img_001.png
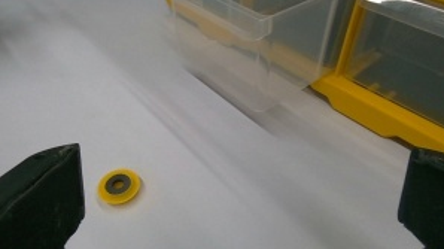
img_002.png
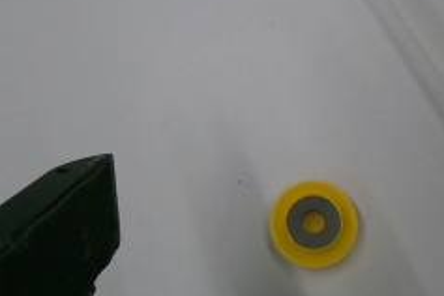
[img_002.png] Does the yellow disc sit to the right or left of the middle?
right
